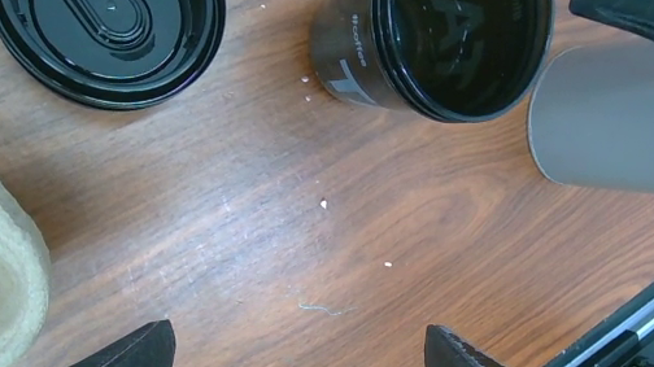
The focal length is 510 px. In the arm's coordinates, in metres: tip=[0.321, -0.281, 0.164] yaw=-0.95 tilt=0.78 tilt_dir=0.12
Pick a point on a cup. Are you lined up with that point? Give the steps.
Cup: at (439, 27)
Spot straight below the gripper: (191, 250)
Gap right in the picture ~ 0.122 m
Gap up in the picture ~ 0.119 m
Picture right, in the arm's axes = (cos(yaw), sin(yaw)) = (cos(-0.95), sin(-0.95)) = (0.582, -0.813)
Picture up, in the arm's axes = (-sin(yaw), cos(yaw)) = (0.813, 0.582)
Move = gap right * picture right + gap up * picture up = 0.122 * (0.582, -0.813) + 0.119 * (0.813, 0.582) = (0.168, -0.030) m
Goal = tip + move = (0.321, -0.281) + (0.168, -0.030) = (0.489, -0.311) m
Distance to move = sqrt(0.168**2 + (-0.030)**2) = 0.171 m
Lined up (within 0.02 m)? 0.171 >= 0.02, so no
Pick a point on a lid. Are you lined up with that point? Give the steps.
Lid: at (113, 18)
Spot straight below the gripper: (191, 250)
Gap right in the picture ~ -0.037 m
Gap up in the picture ~ 0.109 m
Picture right, in the arm's axes = (cos(yaw), sin(yaw)) = (cos(-0.95), sin(-0.95)) = (0.582, -0.813)
Picture up, in the arm's axes = (-sin(yaw), cos(yaw)) = (0.813, 0.582)
Move = gap right * picture right + gap up * picture up = -0.037 * (0.582, -0.813) + 0.109 * (0.813, 0.582) = (0.067, 0.094) m
Goal = tip + move = (0.321, -0.281) + (0.067, 0.094) = (0.388, -0.187) m
Distance to move = sqrt(0.067**2 + 0.094**2) = 0.115 m
Lined up (within 0.02 m)? 0.115 >= 0.02, so no
